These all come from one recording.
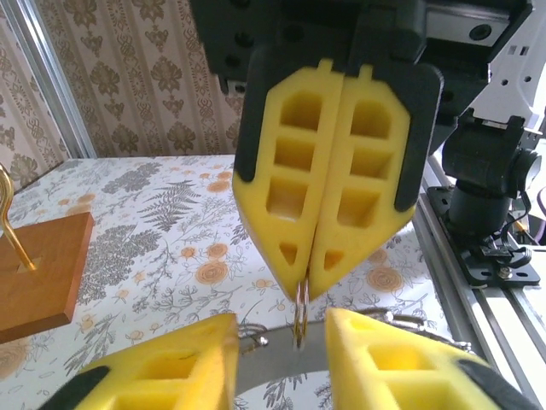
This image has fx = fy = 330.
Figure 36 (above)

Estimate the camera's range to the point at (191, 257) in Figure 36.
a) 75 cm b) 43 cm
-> b
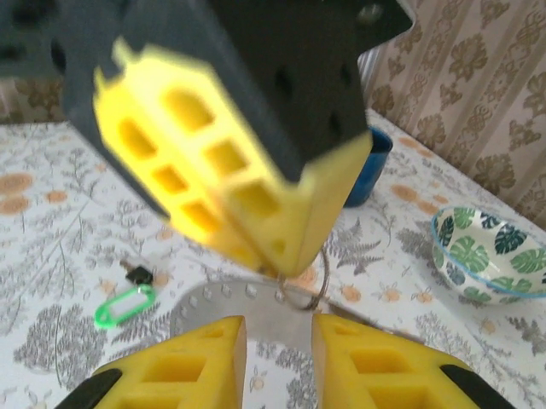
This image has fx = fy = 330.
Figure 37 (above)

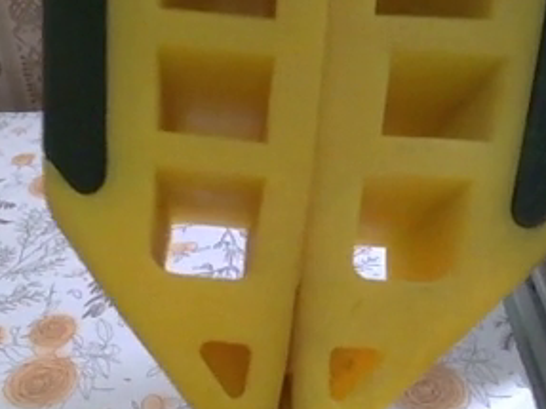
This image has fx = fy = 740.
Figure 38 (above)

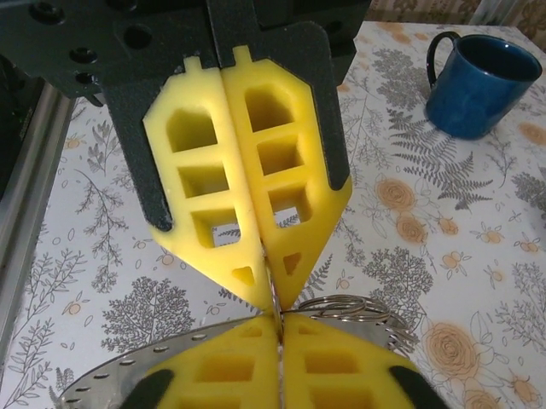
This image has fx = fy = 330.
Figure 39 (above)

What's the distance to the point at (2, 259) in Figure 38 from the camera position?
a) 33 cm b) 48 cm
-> b
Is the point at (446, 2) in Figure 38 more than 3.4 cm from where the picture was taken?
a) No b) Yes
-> b
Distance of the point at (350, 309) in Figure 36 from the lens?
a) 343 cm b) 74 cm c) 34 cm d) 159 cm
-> c
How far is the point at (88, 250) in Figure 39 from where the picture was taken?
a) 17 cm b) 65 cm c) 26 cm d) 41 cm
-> c
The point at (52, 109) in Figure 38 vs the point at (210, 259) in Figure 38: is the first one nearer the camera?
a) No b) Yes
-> b
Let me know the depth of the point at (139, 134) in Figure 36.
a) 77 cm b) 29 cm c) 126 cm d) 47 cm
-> a
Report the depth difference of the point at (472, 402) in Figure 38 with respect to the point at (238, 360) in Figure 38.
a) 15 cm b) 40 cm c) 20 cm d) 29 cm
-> d
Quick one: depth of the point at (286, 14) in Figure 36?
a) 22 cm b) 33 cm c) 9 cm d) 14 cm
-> c
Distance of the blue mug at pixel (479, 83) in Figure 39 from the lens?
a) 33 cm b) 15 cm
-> a
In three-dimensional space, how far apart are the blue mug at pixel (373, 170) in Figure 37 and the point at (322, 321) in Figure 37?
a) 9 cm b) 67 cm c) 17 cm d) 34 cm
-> d
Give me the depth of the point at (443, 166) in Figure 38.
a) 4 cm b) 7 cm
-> b
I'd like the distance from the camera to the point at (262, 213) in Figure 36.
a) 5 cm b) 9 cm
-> b
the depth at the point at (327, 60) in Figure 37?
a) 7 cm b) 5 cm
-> a
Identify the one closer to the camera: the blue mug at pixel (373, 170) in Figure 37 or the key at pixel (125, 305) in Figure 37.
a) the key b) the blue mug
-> a
